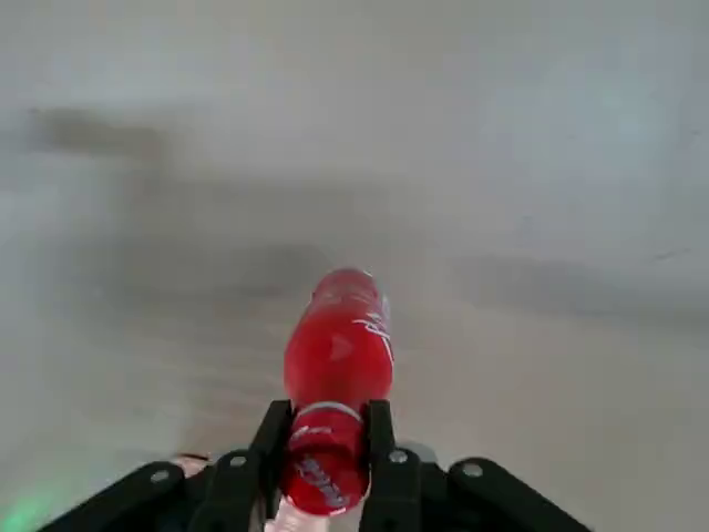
Prompt: Q: distance between the point at (99, 64) and the point at (675, 368), in cm? A rough figure will do.
Response: The distance is about 69 centimetres.

Prompt: More than 38 centimetres between the camera and the Coca-Cola bottle seen at (338, 370)?
Response: nope

Prompt: which one is more distant the point at (521, 197) or the point at (45, 276)
Response: That would be the point at (45, 276).

Prompt: What's the distance from my viewpoint to the point at (422, 112), in cm? A rough figure will do.
Response: The depth is 42 centimetres.

Prompt: What is the depth value of the point at (675, 368), in cm? A rough figure will do.
Response: That's 43 centimetres.

Prompt: What distance separates the point at (672, 295) from the camera, in cm? A rough figure will do.
Response: Somewhere near 41 centimetres.

Prompt: How far back from the lens is the point at (99, 64), in cm? A rough figure will do.
Response: Looks like 47 centimetres.

